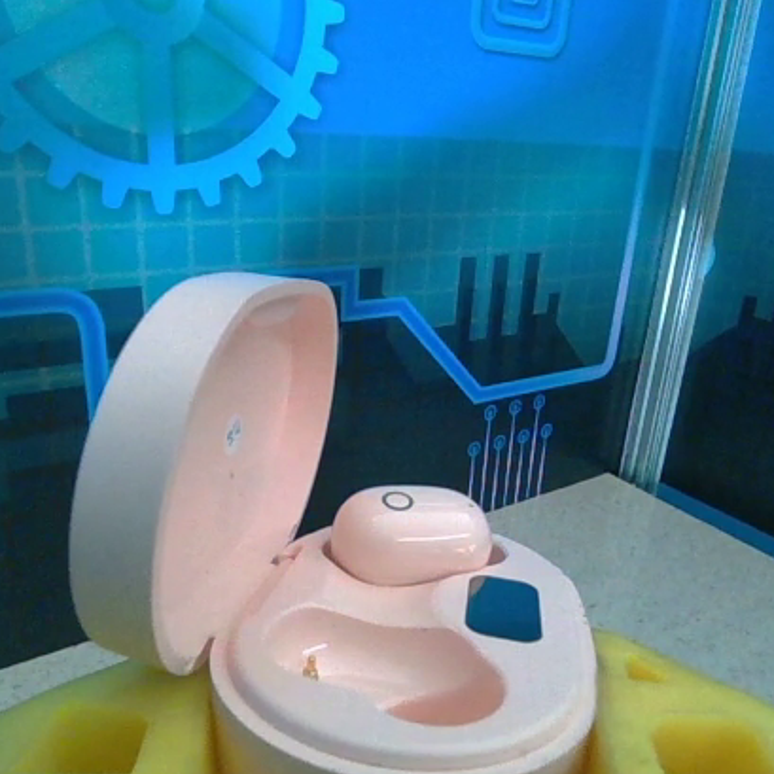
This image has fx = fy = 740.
how far away is the open pink case near (411, 744) from the pink bud near (411, 527)
(in cm) Roughly is fine. Don't use digits.
Answer: Three centimetres.
Tell me the distance from the viewpoint to the pink bud. (in cm) Roughly is fine. Don't use digits.
Answer: Nine centimetres.
real length of the pink bud in cm? Roughly is fine. Don't use digits.
Answer: Two centimetres.
